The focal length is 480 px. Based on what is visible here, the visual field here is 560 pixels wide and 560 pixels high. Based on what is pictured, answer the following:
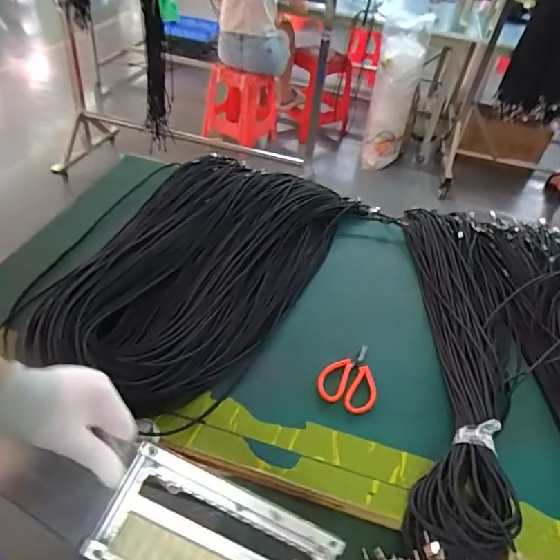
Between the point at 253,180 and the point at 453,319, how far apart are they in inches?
18.39

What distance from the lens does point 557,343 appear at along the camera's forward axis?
0.707 meters

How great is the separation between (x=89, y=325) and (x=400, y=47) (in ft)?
7.999

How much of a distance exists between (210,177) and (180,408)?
50.8 centimetres

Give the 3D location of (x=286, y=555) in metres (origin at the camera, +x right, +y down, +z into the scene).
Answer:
(0.006, 0.249, 0.430)

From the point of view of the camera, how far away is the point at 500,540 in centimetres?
47.3

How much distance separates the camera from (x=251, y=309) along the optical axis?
27.89 inches

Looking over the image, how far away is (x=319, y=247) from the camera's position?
0.846 m

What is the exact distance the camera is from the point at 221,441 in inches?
22.13

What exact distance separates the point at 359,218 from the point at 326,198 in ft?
0.246

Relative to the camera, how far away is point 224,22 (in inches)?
101.20

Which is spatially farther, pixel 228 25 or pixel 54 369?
pixel 228 25

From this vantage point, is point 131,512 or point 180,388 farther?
point 180,388

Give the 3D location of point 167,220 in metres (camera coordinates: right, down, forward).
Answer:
(-0.190, -0.101, 0.805)

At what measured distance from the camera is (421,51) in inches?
98.94

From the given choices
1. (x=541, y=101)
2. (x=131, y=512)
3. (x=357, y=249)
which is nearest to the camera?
(x=131, y=512)

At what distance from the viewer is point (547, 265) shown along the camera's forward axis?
0.830m

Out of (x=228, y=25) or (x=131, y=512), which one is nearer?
(x=131, y=512)

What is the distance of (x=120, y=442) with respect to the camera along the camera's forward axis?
1.363 ft

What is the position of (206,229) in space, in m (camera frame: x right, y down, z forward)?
(-0.126, -0.086, 0.817)

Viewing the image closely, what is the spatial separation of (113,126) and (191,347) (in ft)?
7.910

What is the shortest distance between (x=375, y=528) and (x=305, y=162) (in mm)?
2003

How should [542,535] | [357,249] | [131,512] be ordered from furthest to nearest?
[357,249] > [542,535] > [131,512]
